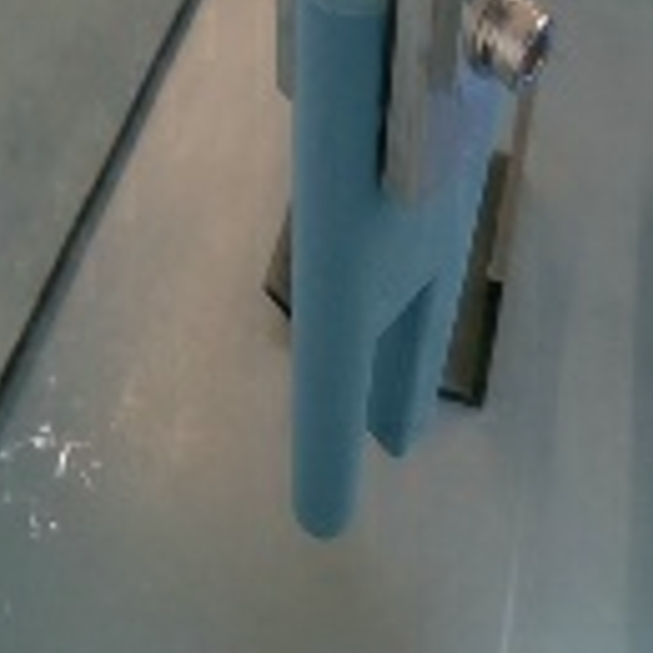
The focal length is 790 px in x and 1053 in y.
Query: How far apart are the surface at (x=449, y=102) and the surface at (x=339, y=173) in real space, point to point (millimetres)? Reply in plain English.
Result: The Euclidean distance from the surface at (x=449, y=102) to the surface at (x=339, y=173) measures 23 mm.
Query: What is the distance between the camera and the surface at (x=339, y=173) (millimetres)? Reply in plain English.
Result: From the lens, the surface at (x=339, y=173) is about 139 mm away.
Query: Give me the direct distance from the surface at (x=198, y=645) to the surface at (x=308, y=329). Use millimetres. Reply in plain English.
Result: Measured point to point, the surface at (x=198, y=645) and the surface at (x=308, y=329) are 192 mm apart.
